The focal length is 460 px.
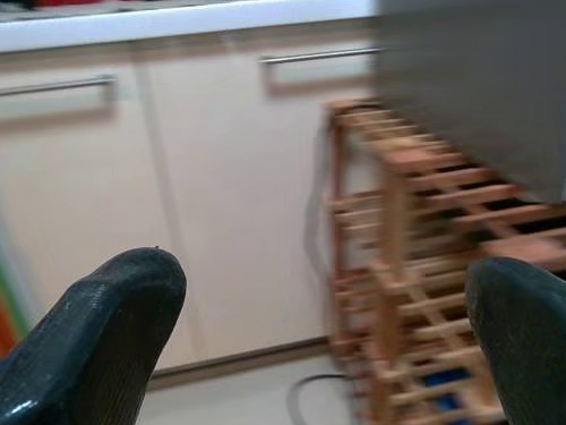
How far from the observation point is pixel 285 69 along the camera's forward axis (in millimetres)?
762

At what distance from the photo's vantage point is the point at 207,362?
3.423 feet

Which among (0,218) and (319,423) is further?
(319,423)

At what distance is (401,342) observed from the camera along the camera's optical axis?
0.72 m

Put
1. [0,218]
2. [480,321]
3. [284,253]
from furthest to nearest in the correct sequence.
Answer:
[284,253] → [0,218] → [480,321]

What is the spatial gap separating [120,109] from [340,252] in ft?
1.59

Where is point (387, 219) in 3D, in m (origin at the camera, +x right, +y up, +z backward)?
(0.142, -0.010, -0.624)

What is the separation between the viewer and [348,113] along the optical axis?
2.545ft

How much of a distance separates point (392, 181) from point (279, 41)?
0.32 m

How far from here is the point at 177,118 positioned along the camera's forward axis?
2.490 ft

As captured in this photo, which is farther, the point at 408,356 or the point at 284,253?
the point at 284,253

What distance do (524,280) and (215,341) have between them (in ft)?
3.15

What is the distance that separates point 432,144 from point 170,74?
1.360ft

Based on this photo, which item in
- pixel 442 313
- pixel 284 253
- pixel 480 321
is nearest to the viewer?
pixel 480 321

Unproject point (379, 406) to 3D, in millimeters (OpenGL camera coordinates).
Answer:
(176, -352, -821)

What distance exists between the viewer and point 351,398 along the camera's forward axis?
1.01 metres

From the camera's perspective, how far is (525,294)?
0.260 ft

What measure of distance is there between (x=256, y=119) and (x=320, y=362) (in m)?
0.62

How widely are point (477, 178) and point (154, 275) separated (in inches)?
19.14

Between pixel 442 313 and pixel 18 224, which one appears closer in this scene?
pixel 442 313

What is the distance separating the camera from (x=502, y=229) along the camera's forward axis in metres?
0.41

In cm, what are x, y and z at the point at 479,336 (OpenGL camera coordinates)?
(4.2, -2.7, -9.8)

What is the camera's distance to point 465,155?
0.55m
